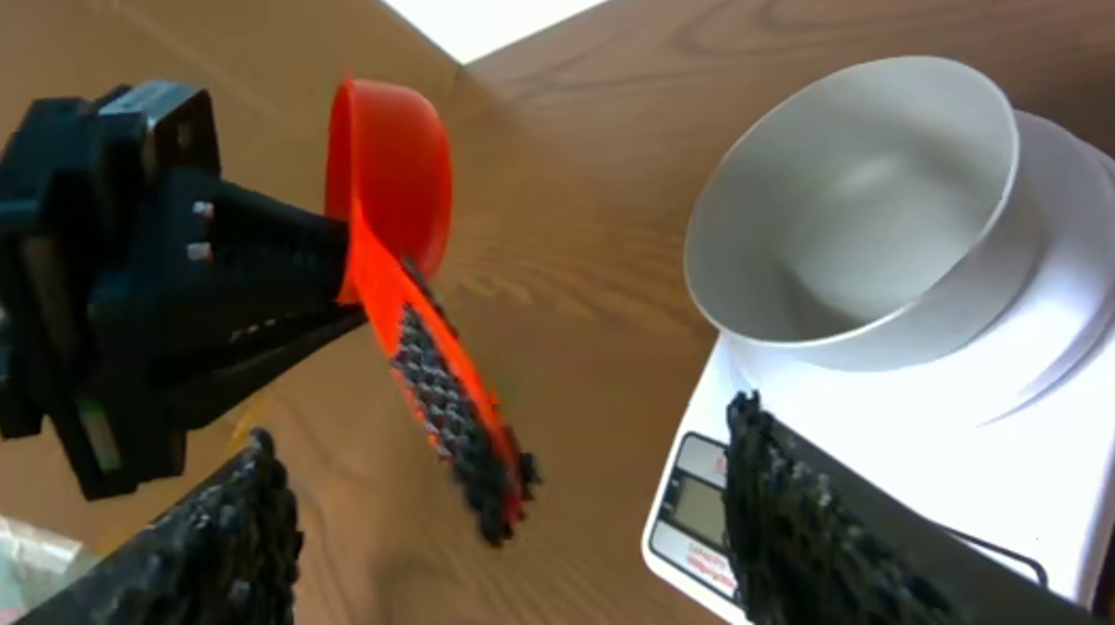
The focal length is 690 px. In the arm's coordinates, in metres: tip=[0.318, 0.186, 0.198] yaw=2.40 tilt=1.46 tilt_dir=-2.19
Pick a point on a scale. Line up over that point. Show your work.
Scale: at (990, 432)
Where the gripper would land: (485, 493)
Gap right in the picture ≈ 0.041 m
Gap up in the picture ≈ 0.087 m
Picture right, in the arm's axes = (cos(yaw), sin(yaw)) = (cos(2.40), sin(2.40)) = (-0.737, 0.675)
Picture up, in the arm's axes = (-sin(yaw), cos(yaw)) = (-0.675, -0.737)
Move = gap right × picture right + gap up × picture up = 0.041 × (-0.737, 0.675) + 0.087 × (-0.675, -0.737) = (-0.089, -0.036) m
Goal = tip + move = (0.318, 0.186) + (-0.089, -0.036) = (0.229, 0.150) m
Distance to move = √((-0.089)² + (-0.036)²) = 0.096 m
Lined up already (within 0.02 m)? 0.096 ≥ 0.02, so no
